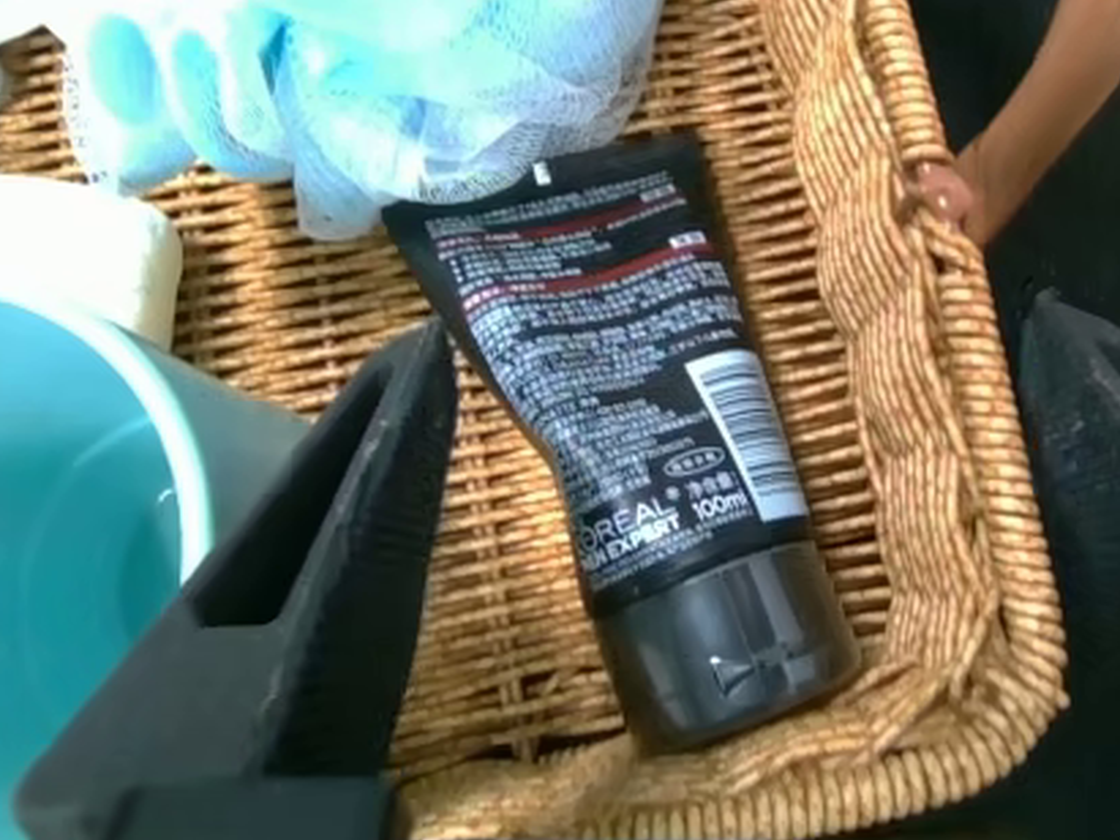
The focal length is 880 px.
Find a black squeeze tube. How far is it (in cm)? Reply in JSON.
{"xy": [628, 402], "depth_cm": 17.8}
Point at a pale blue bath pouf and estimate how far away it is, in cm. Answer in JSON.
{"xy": [382, 20], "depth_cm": 15.1}
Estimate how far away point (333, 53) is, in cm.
15.7
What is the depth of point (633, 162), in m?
0.21
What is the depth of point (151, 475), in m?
0.18
